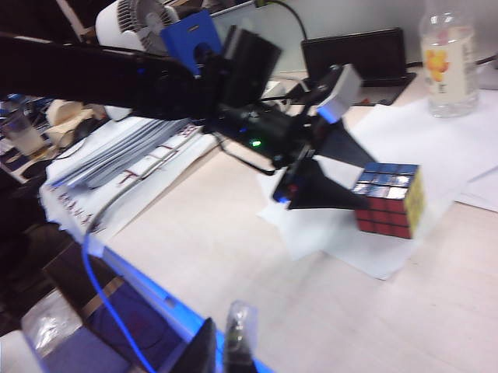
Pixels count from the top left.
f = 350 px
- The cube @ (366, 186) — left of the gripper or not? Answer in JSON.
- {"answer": false}
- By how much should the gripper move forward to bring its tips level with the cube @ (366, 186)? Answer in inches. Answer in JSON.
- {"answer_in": 10.5}
